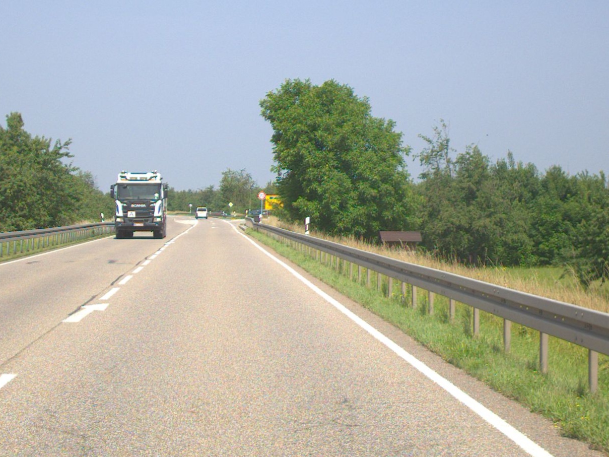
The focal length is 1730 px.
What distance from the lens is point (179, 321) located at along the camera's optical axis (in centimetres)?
2305

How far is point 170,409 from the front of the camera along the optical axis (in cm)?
1300

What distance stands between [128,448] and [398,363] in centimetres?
662

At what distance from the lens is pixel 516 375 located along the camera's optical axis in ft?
49.1

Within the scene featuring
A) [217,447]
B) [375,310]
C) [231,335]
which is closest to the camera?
[217,447]

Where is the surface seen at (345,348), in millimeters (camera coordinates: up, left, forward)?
(-1310, -450, 18970)

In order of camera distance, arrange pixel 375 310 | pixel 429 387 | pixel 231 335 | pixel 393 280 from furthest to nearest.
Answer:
pixel 393 280 > pixel 375 310 > pixel 231 335 > pixel 429 387

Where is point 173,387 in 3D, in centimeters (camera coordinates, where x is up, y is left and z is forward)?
(-133, 110, 1451)

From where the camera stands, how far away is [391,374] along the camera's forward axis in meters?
15.9

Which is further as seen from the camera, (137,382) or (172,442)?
(137,382)

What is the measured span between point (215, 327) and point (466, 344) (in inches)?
191

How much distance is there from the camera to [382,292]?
2919cm

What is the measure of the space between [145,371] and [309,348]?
3.35 meters

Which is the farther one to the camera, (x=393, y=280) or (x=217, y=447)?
(x=393, y=280)

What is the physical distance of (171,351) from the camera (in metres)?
18.3

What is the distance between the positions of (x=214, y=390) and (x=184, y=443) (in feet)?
10.4

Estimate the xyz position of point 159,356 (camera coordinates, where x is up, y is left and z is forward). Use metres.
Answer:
(-1.30, 1.48, 17.52)

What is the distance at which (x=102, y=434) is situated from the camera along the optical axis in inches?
452

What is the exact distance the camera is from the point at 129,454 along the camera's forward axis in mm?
10462

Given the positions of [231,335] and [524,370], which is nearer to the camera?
[524,370]

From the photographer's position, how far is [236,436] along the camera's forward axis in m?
11.5

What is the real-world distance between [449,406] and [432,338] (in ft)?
22.4

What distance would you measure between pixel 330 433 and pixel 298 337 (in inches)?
333
